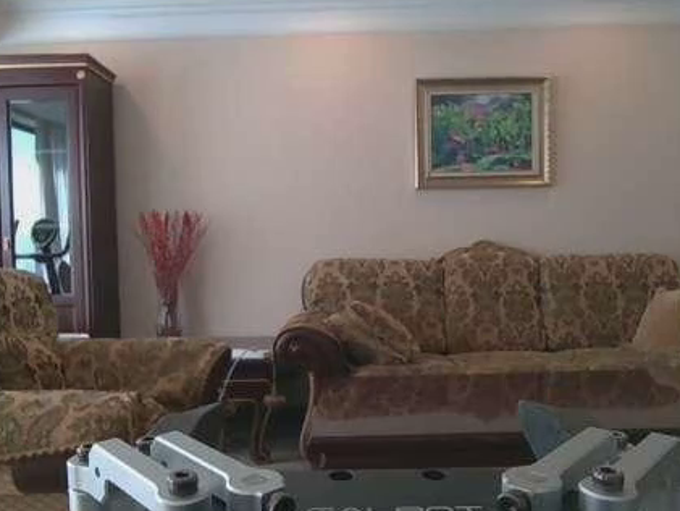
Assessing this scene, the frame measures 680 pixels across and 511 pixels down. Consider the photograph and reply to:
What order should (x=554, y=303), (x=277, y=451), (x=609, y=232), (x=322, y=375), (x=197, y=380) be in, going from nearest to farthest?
(x=197, y=380) < (x=322, y=375) < (x=277, y=451) < (x=554, y=303) < (x=609, y=232)

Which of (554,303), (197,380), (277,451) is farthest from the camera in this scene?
(554,303)

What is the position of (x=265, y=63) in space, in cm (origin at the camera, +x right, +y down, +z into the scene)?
(-44.0, -113.7, 380.6)

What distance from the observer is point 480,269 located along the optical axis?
3.513 meters

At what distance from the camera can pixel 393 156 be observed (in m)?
3.794

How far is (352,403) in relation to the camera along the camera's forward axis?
204.1 cm

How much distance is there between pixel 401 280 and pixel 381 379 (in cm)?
113.0

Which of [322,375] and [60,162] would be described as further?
[60,162]

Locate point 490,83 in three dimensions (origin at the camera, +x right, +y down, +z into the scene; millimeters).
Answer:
(886, -1013, 3765)

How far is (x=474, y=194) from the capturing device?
12.429ft

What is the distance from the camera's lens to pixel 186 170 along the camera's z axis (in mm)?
3805

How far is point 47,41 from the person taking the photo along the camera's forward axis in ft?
12.541

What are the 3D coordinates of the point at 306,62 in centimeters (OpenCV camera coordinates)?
(-20.0, -114.5, 380.4)

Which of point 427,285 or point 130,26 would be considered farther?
point 130,26

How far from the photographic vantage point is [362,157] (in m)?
3.796

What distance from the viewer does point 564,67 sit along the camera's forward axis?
12.424 feet

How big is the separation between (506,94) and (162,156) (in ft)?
6.794

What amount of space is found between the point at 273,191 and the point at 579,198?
181.4 centimetres

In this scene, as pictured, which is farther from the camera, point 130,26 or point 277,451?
point 130,26

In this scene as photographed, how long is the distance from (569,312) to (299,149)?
1789mm

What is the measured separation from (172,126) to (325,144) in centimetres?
92.1

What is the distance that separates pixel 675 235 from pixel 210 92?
2894 millimetres

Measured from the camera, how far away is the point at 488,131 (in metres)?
3.774
